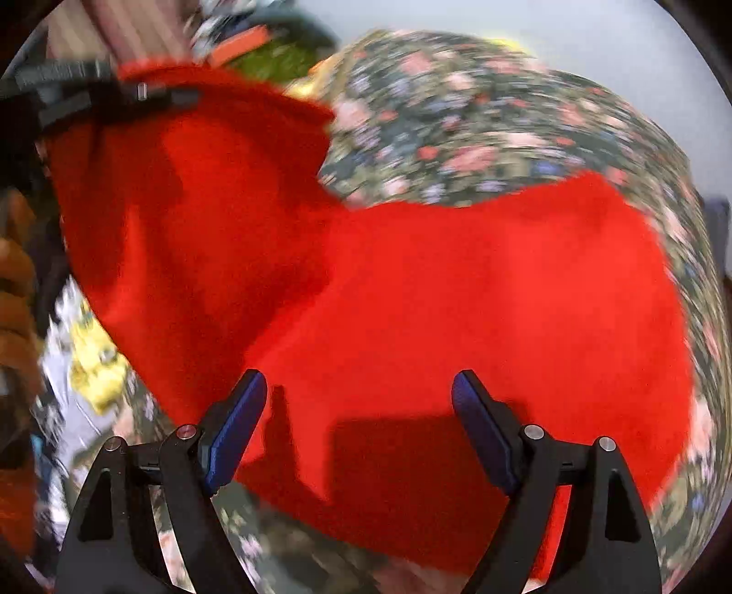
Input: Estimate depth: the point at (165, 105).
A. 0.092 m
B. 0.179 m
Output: A.
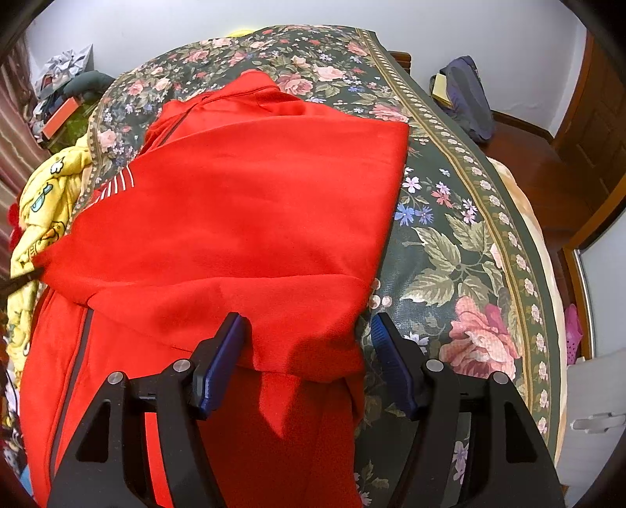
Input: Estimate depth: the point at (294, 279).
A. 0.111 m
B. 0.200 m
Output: A.
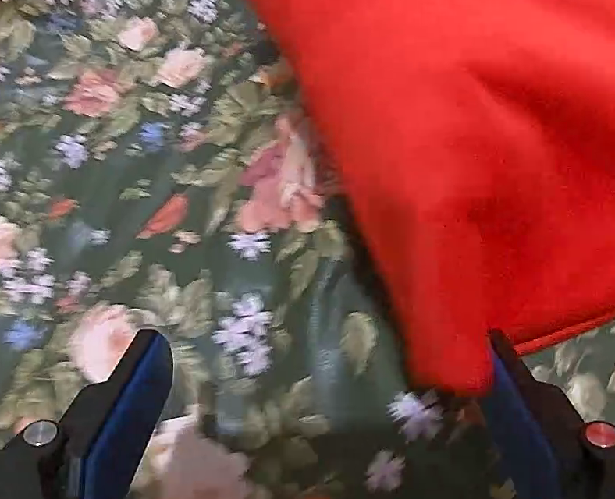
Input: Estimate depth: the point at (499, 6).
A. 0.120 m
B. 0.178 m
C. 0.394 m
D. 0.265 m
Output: A.
